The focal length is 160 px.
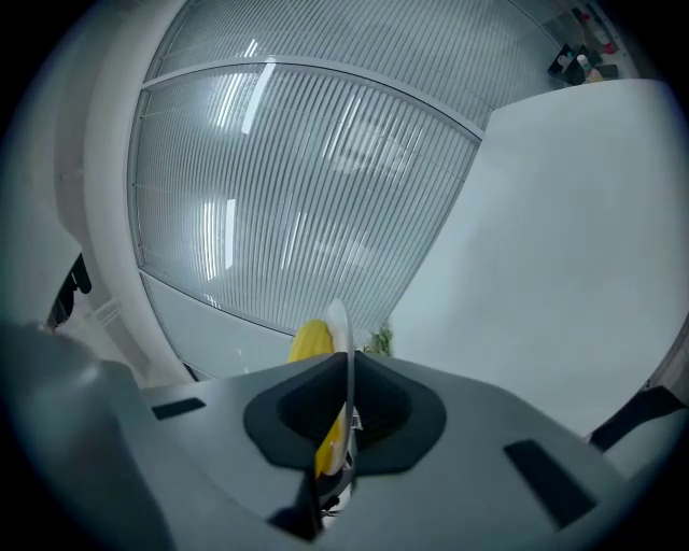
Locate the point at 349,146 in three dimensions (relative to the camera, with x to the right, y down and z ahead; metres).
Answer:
(0.009, -0.382, 0.421)

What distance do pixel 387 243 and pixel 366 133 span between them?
0.363 m

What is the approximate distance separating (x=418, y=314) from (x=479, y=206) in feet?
1.239

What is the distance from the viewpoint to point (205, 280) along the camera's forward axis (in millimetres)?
665

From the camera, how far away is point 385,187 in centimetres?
47.5

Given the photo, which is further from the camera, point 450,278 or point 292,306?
point 292,306

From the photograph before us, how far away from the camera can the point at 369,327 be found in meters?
0.746

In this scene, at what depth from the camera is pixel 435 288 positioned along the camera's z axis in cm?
46.4

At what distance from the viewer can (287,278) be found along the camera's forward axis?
0.639 metres

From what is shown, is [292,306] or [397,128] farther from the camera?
[292,306]

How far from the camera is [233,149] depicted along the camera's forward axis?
1.354 ft

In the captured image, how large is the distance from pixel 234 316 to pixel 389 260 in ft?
2.714

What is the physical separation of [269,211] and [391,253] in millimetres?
458

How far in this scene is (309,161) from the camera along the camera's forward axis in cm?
44.5

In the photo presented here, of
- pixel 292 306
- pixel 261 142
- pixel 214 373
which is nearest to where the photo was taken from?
pixel 261 142

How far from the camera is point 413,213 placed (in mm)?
507

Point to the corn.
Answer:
(310, 341)

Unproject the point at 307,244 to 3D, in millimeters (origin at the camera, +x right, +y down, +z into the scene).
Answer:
(-141, -102, 573)
